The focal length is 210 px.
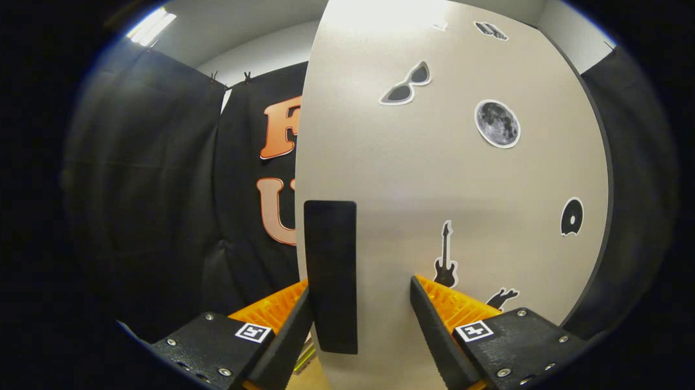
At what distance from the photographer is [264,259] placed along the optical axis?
882 millimetres

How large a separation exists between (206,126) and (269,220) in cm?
68.9

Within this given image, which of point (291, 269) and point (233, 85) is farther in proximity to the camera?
point (233, 85)

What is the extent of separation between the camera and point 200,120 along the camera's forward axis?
33.32 inches

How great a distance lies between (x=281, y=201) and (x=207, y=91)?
879 millimetres

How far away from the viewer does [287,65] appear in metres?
0.944

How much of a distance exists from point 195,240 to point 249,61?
1.319 meters

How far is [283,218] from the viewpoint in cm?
84.2

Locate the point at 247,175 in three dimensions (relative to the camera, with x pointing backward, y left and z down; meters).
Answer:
(-0.915, 0.474, -0.103)

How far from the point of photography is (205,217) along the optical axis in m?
0.854

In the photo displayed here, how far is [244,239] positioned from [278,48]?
136.1 centimetres

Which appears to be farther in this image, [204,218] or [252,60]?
[252,60]

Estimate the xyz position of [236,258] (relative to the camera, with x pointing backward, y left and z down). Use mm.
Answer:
(-893, 551, 353)

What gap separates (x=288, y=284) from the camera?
85.5 cm

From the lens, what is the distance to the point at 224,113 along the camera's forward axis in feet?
3.196

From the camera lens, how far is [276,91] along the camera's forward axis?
0.906 metres

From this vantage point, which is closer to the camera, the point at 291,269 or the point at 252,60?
the point at 291,269
